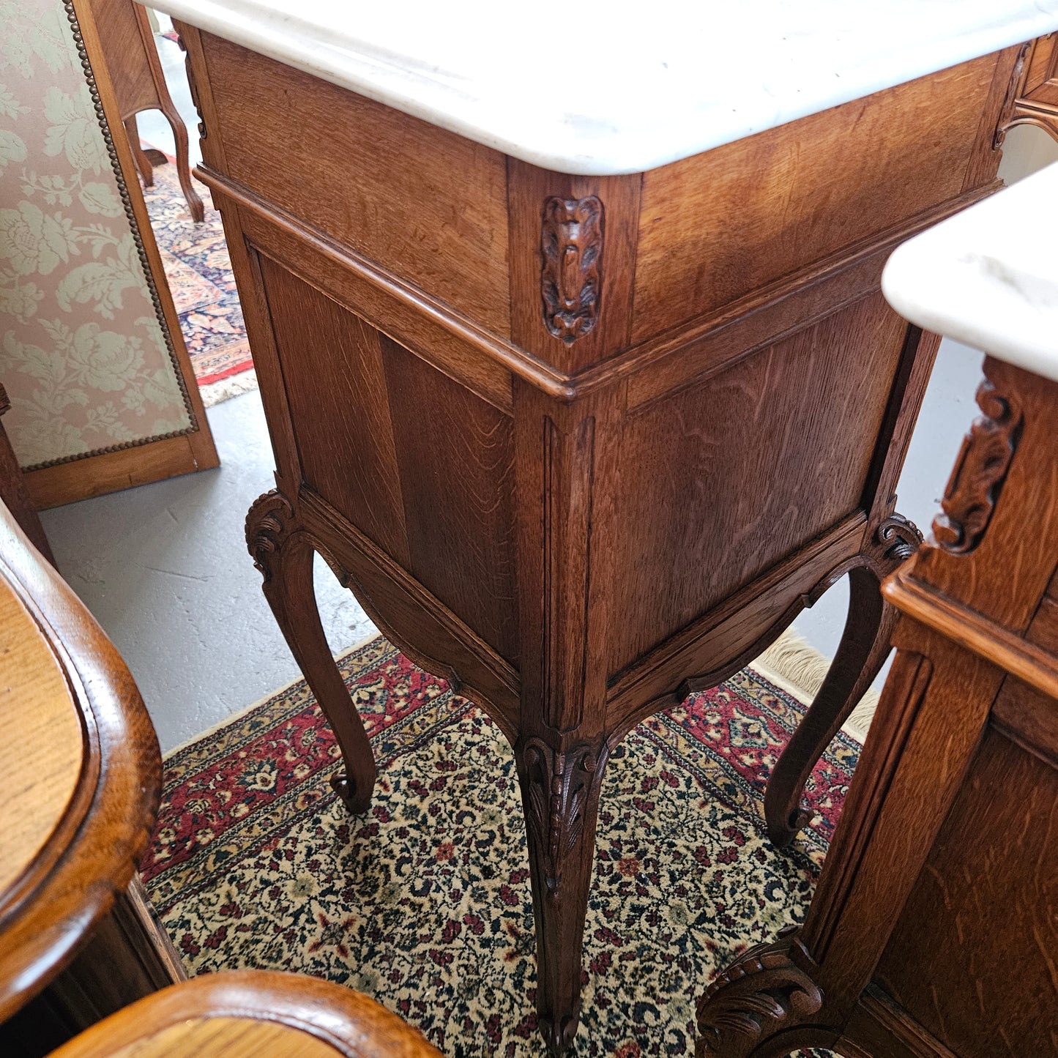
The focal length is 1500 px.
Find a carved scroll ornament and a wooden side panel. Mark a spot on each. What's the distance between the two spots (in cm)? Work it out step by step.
Carved scroll ornament: pixel (977, 472), depth ≈ 89.2 cm
Wooden side panel: pixel (400, 453), depth ≈ 125.1 cm
Offset in the image plane ≈ 37.6 cm
Depth offset = 125.1 - 89.2 = 35.9 cm
Distance = √(offset in the image plane² + depth offset²) = √(37.6² + 35.9²) = 52.0 cm
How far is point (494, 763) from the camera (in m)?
1.871
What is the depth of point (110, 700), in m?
0.945
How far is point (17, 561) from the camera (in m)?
1.024
